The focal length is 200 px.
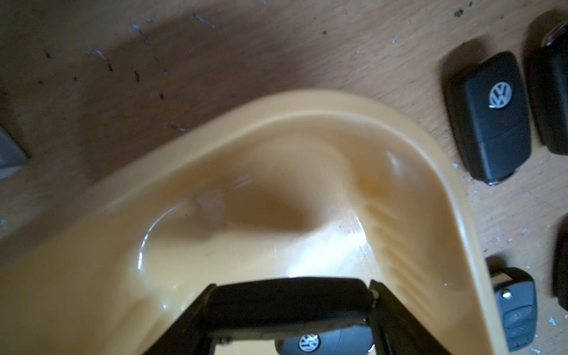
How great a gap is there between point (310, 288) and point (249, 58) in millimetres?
103

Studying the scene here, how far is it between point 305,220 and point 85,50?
13.4 cm

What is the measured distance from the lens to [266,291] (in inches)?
2.70

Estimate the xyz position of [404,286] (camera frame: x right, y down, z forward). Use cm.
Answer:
(7.1, 6.2, 12.4)

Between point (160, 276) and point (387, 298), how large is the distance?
0.120 metres

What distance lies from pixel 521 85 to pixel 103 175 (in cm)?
22.8

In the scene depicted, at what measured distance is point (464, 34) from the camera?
11.1 centimetres

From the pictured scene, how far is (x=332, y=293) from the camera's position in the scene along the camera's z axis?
0.226ft

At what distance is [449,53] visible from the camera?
112mm

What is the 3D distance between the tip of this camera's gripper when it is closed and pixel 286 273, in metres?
0.032

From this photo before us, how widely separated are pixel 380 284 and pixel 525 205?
0.140m

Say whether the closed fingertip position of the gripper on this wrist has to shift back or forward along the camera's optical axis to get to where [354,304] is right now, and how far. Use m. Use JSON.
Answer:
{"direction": "back", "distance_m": 0.027}

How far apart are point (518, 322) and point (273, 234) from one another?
0.191m

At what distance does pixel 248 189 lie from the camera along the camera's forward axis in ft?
0.368

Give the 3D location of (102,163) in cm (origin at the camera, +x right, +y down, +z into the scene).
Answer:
(-9.9, -0.8, 10.5)

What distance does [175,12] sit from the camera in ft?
0.307

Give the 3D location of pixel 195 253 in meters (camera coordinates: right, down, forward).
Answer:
(-0.055, 0.040, 0.114)

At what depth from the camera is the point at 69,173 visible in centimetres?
10.4

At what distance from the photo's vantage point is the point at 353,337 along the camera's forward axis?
12.6 cm

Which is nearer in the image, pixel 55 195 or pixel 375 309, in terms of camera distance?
pixel 375 309

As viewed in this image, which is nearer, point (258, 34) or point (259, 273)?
point (258, 34)

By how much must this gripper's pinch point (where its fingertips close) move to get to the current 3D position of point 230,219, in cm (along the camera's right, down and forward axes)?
(-3.5, -2.9, 1.9)

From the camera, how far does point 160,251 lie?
0.364 ft

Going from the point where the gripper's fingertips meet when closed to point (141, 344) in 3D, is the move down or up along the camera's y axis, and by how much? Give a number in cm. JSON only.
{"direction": "down", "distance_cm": 3.4}
